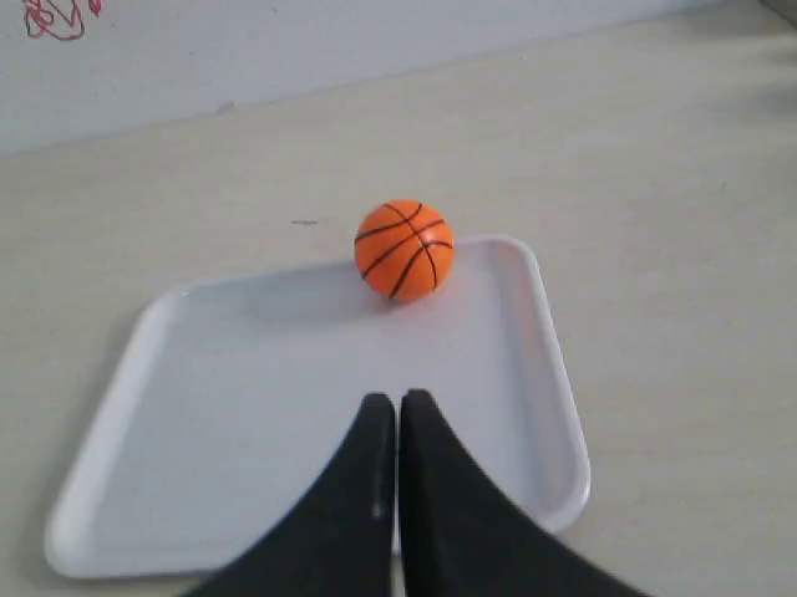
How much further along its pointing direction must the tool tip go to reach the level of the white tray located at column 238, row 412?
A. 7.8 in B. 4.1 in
A. 7.8 in
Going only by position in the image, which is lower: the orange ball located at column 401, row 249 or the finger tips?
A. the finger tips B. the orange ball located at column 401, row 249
A. the finger tips
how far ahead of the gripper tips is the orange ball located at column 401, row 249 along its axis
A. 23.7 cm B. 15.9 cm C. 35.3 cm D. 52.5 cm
A. 23.7 cm
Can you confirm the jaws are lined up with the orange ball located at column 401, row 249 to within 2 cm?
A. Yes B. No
B. No
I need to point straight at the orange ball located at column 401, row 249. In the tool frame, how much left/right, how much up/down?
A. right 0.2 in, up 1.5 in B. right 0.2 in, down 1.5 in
B. right 0.2 in, down 1.5 in
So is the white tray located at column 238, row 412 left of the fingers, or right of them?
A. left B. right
A. left
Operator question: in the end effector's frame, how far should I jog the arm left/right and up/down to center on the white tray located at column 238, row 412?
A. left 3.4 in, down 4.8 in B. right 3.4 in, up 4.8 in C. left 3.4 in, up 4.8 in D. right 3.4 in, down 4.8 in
A. left 3.4 in, down 4.8 in
